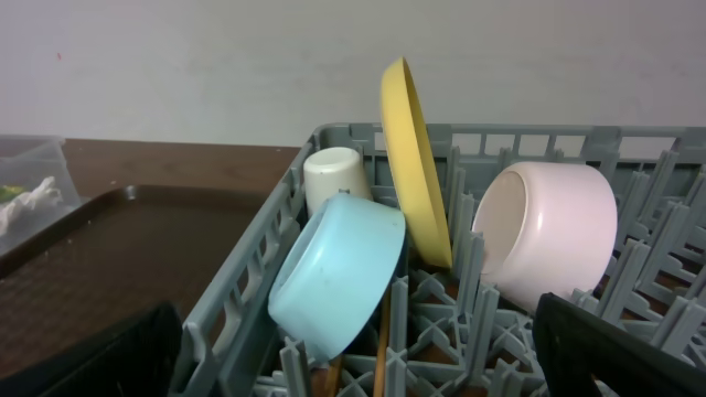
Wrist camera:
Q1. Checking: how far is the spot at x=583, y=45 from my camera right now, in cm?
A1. about 48.8 centimetres

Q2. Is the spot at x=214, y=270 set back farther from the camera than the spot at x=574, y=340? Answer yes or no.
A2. yes

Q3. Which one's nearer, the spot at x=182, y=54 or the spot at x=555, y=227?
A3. the spot at x=555, y=227

